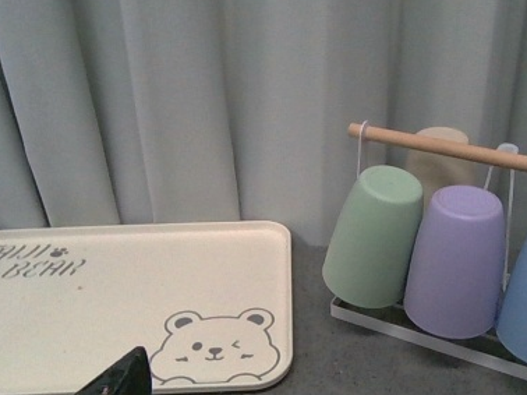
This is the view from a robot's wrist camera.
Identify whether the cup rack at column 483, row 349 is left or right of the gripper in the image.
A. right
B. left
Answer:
A
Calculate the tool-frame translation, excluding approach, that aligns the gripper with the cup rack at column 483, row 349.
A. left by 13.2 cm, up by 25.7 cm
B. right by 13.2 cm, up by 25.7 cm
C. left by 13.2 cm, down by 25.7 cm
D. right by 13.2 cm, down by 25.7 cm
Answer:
D
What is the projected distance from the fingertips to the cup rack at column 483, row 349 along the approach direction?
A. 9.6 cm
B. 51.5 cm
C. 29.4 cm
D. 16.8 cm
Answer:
C
